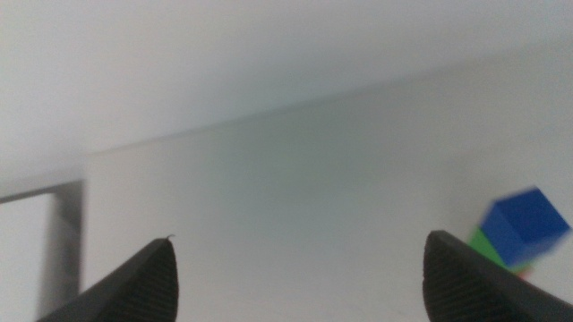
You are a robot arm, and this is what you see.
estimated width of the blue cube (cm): 7
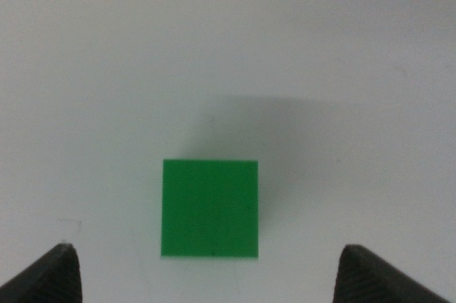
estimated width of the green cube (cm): 5
